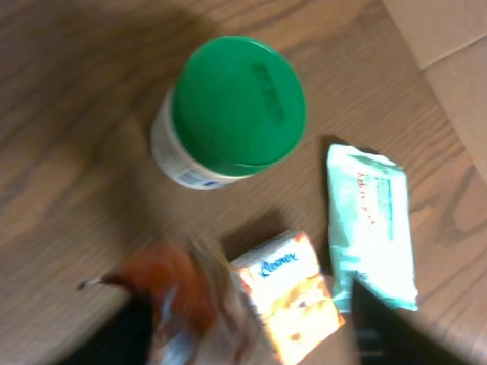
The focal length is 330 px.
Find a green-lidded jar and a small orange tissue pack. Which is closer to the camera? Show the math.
Green-lidded jar: pixel (237, 107), depth ≈ 16.3 cm
Small orange tissue pack: pixel (289, 297), depth ≈ 21.6 cm
Compare the depths: 16.3 < 21.6
Closer: green-lidded jar
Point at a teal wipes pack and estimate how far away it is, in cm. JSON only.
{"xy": [368, 225], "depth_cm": 27.4}
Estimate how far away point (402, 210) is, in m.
0.299
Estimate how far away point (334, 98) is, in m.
0.300
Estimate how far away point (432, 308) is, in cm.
30.5
